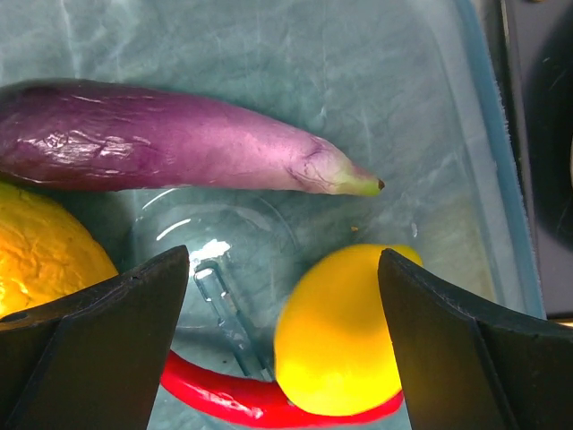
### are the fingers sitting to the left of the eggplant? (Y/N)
N

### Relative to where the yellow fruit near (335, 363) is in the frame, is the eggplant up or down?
up

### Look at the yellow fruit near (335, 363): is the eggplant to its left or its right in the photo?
left

